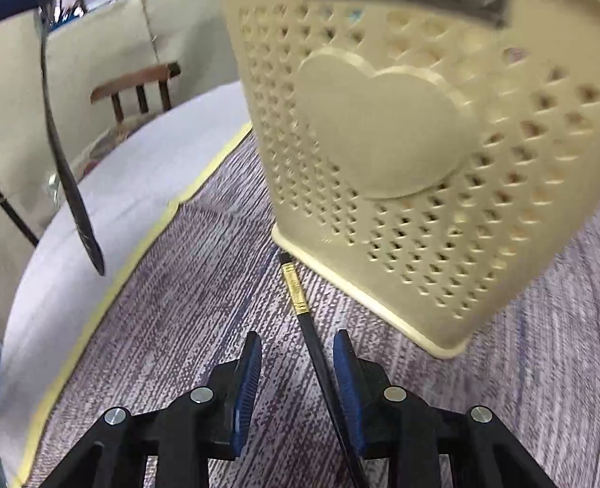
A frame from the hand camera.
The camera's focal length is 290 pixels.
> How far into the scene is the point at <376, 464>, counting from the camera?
4.1 inches.
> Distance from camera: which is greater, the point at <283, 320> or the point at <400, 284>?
The point at <283, 320>.
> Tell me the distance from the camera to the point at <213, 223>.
8.4 inches.
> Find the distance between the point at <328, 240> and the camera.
5.9 inches.
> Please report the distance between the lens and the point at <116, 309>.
6.6 inches.
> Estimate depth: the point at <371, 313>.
6.3 inches.
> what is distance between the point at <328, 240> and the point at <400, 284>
1.7 inches.
